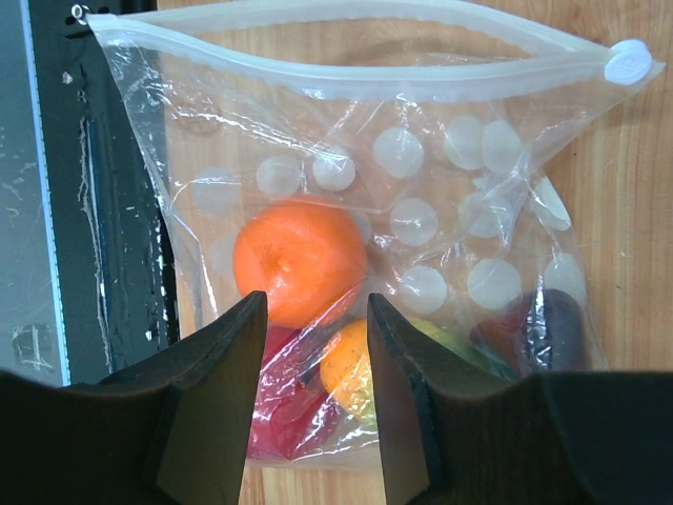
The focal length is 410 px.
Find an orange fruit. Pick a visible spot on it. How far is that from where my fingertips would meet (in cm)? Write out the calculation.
Where the fingertips would meet: pixel (315, 303), depth ~ 14.9 cm
Orange fruit: pixel (300, 263), depth ~ 21.4 cm
Forward = object depth - fingertip depth = 21.4 - 14.9 = 6.5 cm
Right of the fingertips ~ -1.1 cm
Down from the fingertips ~ -1.2 cm
Straight-line distance = sqrt(forward**2 + right**2 + down**2) = sqrt(6.5**2 + (-1.1)**2 + (-1.2)**2) = 6.7 cm
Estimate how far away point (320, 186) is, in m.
0.267
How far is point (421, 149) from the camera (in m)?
0.242
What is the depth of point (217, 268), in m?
0.304
